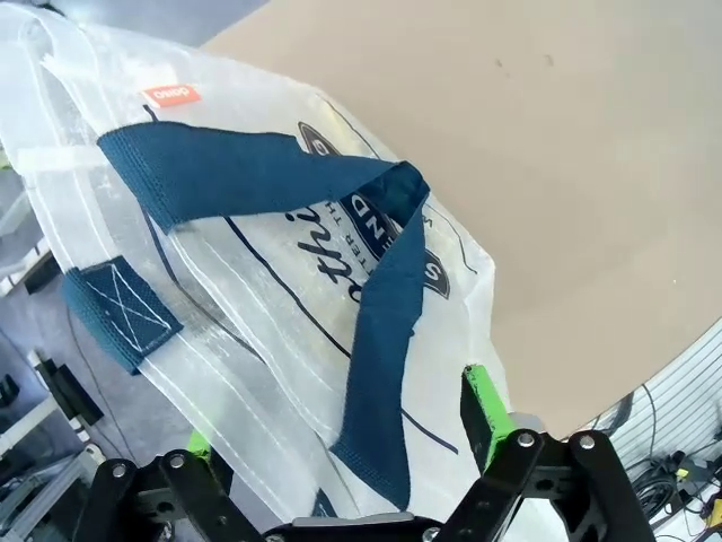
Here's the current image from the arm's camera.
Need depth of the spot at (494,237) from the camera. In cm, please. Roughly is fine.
39 cm

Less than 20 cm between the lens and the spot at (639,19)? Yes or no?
no

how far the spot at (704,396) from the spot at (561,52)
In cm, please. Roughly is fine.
74 cm

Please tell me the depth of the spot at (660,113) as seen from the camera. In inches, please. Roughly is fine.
14 in

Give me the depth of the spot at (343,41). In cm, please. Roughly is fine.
34 cm

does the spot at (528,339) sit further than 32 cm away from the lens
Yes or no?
yes

